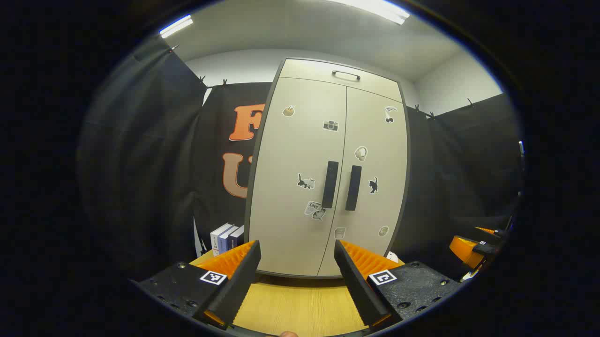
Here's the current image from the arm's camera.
Say which is more distant from the camera: the surface at (180, 177) or the surface at (278, 163).
A: the surface at (278, 163) B: the surface at (180, 177)
B: the surface at (180, 177)
Report the point-to-point distance between the closed two-door shoe cabinet at (327, 172) and the surface at (278, 163).
A: 14.8 centimetres B: 31.3 centimetres
A: 14.8 centimetres
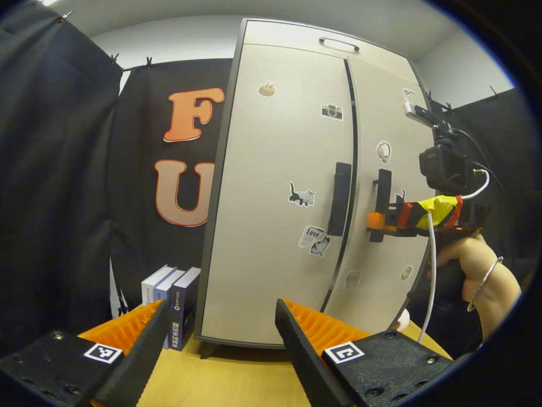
Say which is more distant from the camera: the surface at (243, 103) or the surface at (148, 75).
A: the surface at (243, 103) B: the surface at (148, 75)
B: the surface at (148, 75)
Report the point-to-point distance between the shoe cabinet at (293, 184) and the surface at (160, 134).
A: 117.9 centimetres B: 78.6 centimetres
B: 78.6 centimetres
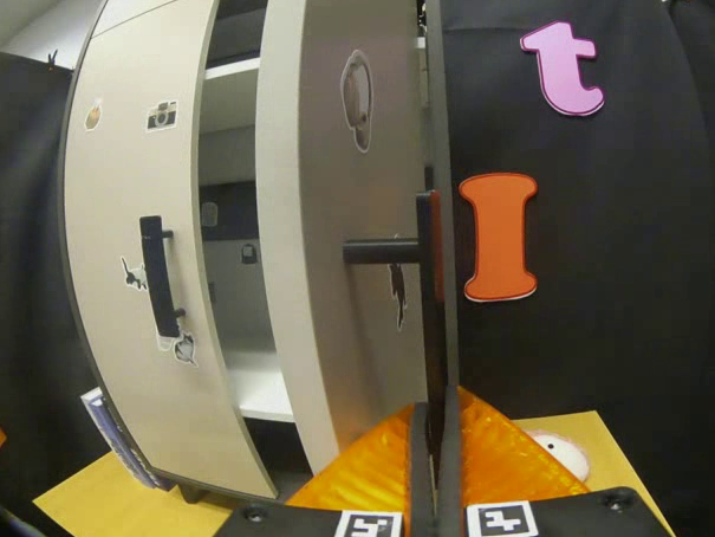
Say which is more distant from the camera: the surface at (281, 215) or the surface at (508, 312).
A: the surface at (508, 312) B: the surface at (281, 215)
A: the surface at (508, 312)
Report the point-to-point distance between the surface at (586, 227) and the surface at (281, 215).
A: 86.2 centimetres B: 44.0 centimetres
A: 86.2 centimetres
